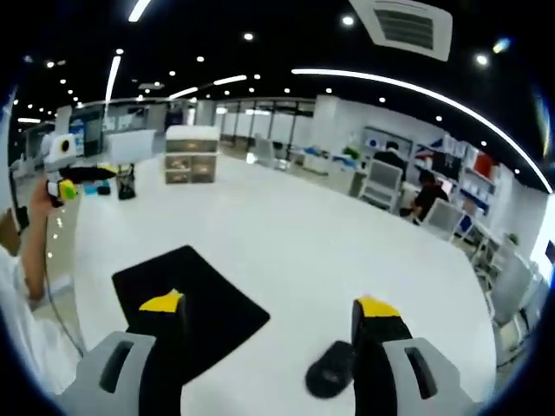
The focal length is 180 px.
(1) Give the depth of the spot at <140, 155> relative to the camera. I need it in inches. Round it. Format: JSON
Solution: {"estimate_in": 41}
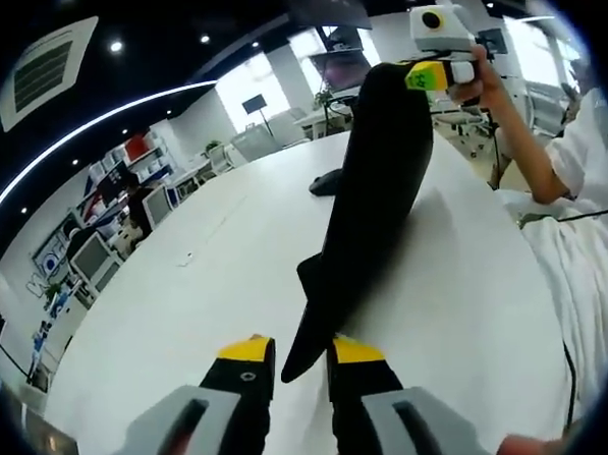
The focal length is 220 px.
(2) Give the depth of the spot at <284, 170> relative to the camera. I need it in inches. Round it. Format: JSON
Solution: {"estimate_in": 26}
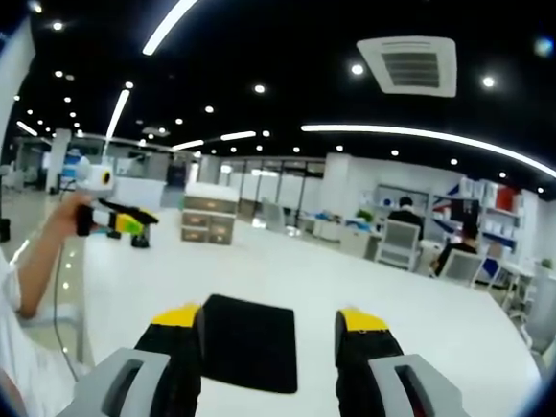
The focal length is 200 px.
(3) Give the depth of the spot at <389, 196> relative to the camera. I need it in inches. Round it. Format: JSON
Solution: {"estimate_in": 190}
